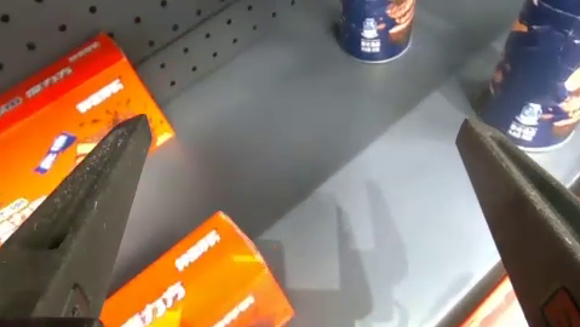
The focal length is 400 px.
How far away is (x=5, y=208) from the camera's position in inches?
11.25

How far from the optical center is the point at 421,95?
343 mm

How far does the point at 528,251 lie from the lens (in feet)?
0.300

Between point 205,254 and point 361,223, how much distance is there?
13.9cm

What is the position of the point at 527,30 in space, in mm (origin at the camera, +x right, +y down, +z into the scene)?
(140, -78, 239)

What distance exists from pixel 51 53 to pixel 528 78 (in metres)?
0.325

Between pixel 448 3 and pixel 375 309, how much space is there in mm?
304

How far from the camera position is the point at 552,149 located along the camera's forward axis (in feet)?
0.997

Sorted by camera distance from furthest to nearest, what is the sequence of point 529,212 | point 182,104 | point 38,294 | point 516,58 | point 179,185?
point 182,104
point 179,185
point 516,58
point 529,212
point 38,294

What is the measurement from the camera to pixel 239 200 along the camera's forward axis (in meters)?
0.312

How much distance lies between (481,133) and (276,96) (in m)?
0.262

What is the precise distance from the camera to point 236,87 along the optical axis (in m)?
0.375

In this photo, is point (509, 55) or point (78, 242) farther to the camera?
point (509, 55)

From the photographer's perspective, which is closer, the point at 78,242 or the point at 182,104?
the point at 78,242

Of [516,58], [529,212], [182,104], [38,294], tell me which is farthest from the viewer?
[182,104]

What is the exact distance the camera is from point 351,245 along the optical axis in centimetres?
28.3

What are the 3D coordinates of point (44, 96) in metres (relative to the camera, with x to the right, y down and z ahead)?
(-0.166, -0.045, 0.260)

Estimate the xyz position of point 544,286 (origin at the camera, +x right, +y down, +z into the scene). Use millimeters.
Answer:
(53, 26, 86)

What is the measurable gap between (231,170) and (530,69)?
22.0 cm

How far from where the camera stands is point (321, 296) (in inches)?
10.55

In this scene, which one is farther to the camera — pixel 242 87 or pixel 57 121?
pixel 242 87

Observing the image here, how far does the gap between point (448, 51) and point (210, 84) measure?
0.729ft

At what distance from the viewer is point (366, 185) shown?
305 millimetres
